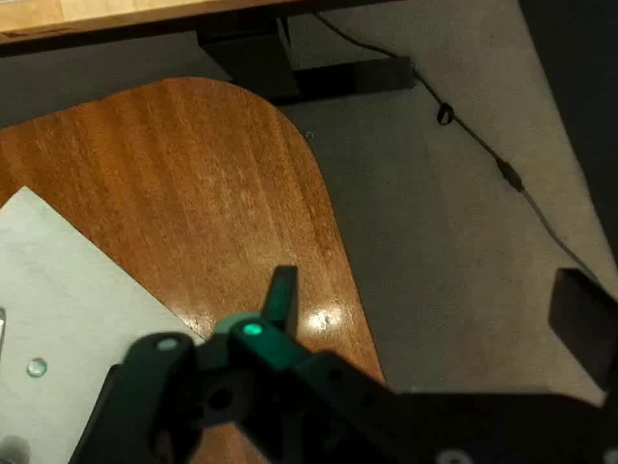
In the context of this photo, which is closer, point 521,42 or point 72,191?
point 72,191

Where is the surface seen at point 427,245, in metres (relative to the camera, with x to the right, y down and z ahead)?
(0.314, 0.035, 1.237)

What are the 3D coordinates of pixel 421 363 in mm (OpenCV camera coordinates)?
(307, 356, 1266)

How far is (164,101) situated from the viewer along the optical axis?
1.553 ft

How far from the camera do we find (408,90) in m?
1.201

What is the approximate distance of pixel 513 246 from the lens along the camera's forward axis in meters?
1.225

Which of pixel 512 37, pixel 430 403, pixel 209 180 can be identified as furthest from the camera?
pixel 512 37

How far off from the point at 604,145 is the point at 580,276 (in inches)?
45.00

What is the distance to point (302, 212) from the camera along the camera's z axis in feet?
1.555

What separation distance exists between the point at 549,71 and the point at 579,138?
18.7cm

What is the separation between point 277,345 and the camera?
10.9 cm

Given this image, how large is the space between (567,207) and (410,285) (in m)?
0.458

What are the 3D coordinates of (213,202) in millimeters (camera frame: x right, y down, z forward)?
(-95, -29, 479)

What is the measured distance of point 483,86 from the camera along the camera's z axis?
1.190 metres

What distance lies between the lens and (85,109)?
48.0cm

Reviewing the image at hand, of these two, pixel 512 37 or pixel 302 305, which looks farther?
pixel 512 37

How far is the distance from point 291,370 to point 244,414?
0.032 m

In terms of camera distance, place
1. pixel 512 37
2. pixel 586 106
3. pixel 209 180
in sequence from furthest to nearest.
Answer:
pixel 512 37 > pixel 586 106 > pixel 209 180

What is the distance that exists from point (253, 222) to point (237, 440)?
0.231 meters

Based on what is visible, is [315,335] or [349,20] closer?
[315,335]

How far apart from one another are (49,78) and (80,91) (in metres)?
0.087

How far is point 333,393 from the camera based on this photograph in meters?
0.086

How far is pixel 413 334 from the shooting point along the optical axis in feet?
4.134
